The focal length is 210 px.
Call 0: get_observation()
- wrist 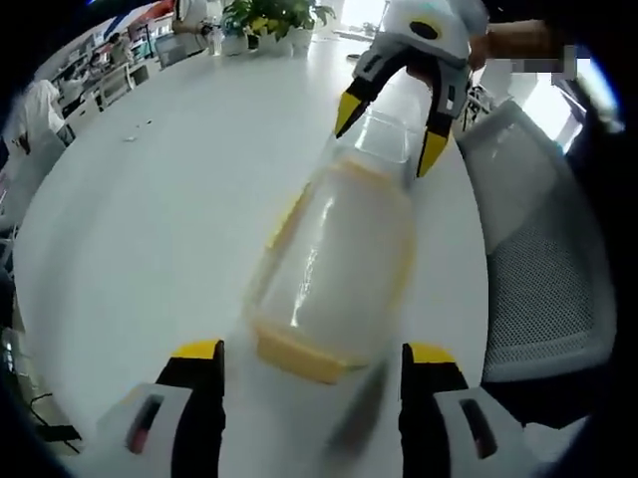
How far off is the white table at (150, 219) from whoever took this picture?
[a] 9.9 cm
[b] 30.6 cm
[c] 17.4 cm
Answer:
c
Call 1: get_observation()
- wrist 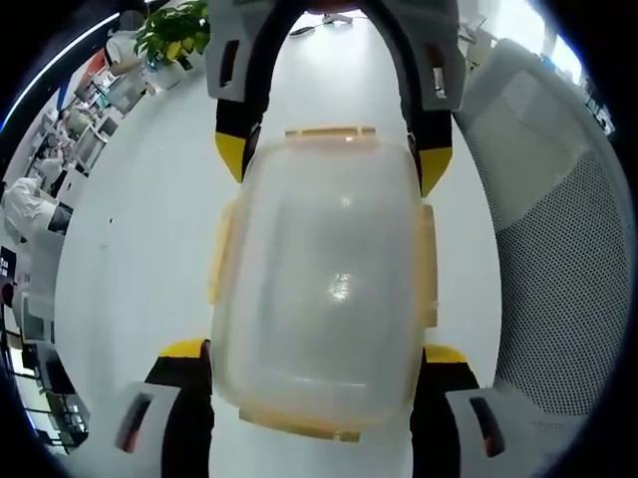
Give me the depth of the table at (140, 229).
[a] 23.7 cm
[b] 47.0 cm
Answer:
a
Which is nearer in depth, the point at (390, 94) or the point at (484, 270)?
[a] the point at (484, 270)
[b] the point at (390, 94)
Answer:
a
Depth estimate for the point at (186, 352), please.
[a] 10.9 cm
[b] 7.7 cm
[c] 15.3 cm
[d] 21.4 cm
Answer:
b
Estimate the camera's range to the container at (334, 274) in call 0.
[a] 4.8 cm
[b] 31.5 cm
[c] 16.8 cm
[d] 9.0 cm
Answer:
c
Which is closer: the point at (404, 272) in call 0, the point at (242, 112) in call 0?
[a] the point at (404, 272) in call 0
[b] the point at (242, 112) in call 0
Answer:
a
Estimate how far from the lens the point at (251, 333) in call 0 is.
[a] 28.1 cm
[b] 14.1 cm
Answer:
b
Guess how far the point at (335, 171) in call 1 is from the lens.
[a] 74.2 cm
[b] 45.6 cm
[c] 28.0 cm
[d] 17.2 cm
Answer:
d
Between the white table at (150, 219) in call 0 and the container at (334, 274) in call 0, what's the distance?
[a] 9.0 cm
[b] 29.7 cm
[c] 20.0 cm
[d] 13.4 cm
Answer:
c
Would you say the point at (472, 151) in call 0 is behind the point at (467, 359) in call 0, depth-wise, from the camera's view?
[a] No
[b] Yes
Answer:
b
